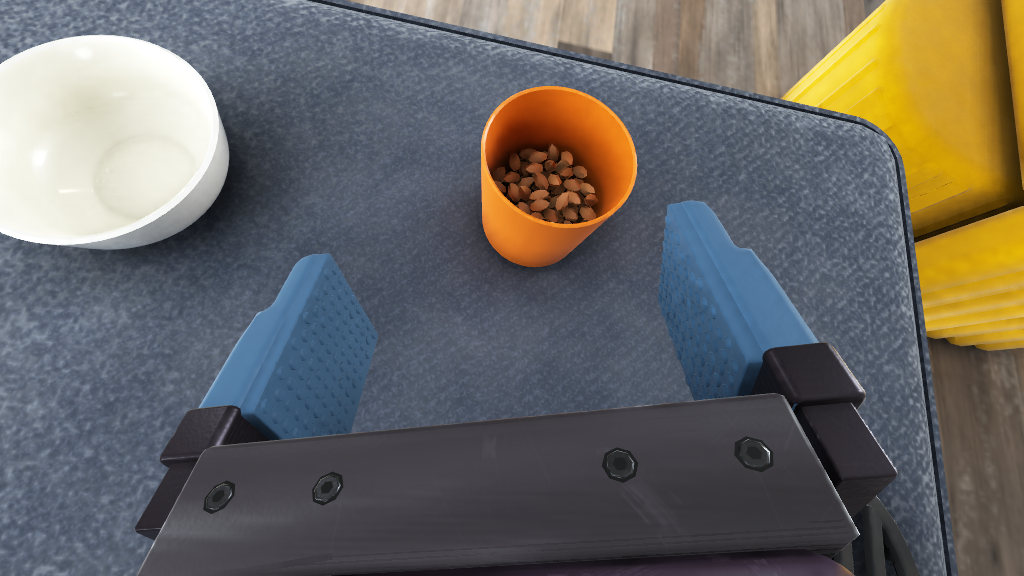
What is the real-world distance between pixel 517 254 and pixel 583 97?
0.309 ft

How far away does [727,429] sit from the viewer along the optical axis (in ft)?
0.198

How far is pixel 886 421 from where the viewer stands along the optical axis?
28.7cm

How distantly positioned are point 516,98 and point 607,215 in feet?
0.253

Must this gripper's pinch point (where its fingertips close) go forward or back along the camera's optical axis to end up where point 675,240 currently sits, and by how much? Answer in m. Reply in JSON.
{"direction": "back", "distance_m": 0.024}

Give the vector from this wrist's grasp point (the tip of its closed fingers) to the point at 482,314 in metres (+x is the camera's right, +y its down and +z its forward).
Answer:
(-0.016, 0.020, 0.137)

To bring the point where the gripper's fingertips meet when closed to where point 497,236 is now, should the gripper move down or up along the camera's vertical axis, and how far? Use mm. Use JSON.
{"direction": "up", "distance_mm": 28}

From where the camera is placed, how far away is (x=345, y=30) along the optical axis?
30.9 centimetres

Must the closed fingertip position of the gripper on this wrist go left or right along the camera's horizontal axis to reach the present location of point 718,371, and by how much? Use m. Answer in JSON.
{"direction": "right", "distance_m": 0.046}

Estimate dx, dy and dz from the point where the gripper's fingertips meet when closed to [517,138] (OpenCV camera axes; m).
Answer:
(0.006, -0.086, 0.122)

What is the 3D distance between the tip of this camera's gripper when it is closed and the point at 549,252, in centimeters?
11.9

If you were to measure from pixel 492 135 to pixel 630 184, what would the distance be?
0.076 m

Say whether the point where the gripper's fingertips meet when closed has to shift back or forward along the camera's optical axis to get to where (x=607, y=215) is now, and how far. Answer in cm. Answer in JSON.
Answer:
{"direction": "forward", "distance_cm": 7.6}

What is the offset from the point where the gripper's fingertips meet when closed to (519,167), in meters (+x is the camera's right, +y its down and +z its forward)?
(0.007, -0.072, 0.133)

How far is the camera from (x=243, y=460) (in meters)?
0.070

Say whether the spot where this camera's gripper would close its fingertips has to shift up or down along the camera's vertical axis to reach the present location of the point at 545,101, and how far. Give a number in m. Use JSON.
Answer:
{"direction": "up", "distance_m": 0.098}

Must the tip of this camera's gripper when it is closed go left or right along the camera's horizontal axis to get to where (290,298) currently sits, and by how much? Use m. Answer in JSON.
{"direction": "left", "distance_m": 0.054}

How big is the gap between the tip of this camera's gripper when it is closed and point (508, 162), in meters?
0.160

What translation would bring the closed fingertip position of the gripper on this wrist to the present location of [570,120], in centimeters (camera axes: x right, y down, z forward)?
(3.6, -9.2, 11.1)

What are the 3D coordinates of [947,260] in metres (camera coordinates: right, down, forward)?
(0.640, -0.040, 0.627)
